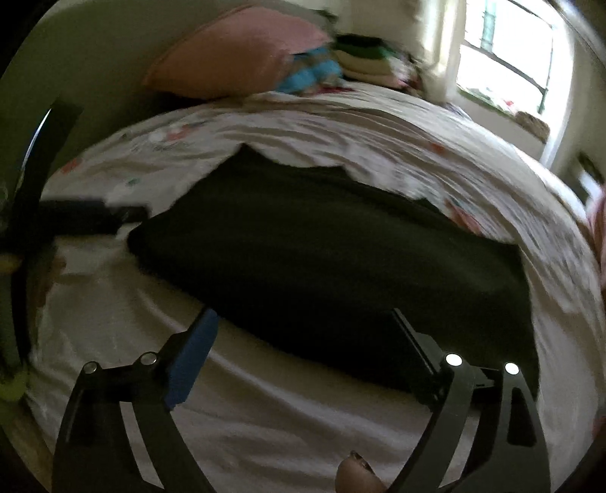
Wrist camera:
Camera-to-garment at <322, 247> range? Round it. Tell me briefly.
Maybe 19 cm.
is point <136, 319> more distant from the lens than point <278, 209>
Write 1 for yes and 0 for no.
0
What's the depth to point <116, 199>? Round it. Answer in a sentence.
It's about 26 cm away.
